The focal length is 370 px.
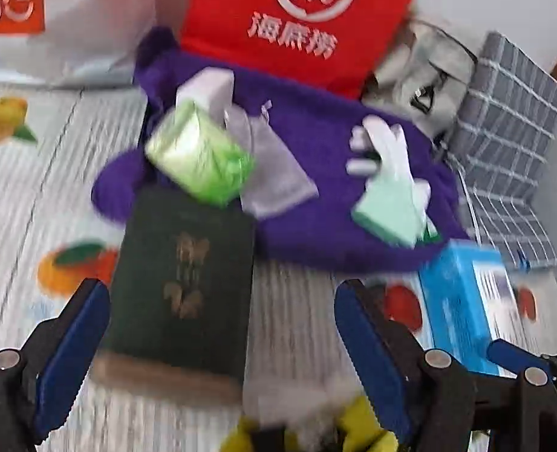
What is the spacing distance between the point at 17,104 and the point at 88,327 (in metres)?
0.300

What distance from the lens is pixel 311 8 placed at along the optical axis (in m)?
0.332

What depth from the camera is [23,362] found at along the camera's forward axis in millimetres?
64

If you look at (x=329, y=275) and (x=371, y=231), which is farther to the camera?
(x=371, y=231)

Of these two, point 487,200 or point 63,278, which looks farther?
point 487,200

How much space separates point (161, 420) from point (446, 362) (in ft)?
0.617

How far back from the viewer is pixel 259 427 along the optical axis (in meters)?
0.222

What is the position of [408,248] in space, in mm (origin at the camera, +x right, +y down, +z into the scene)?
(118, 22, 324)

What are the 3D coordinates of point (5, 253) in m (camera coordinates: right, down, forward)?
(-0.188, 0.024, 0.209)

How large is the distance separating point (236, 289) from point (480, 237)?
0.328 metres

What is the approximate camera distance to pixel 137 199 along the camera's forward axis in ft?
0.697

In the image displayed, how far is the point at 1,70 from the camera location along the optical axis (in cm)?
25.9

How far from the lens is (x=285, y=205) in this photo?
32.6 cm

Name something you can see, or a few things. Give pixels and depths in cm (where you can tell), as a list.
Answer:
- purple cloth (307, 154): 38.9 cm
- white-and-mint glove (392, 184): 36.0 cm
- dark green book (181, 286): 19.1 cm
- green tissue pack (199, 154): 26.5 cm
- pale mesh pouch (271, 172)
- blue box (464, 300): 29.4 cm

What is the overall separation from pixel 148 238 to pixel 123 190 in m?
0.062

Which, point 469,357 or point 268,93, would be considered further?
point 268,93

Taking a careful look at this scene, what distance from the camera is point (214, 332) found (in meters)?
0.185

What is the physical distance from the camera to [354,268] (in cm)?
31.9
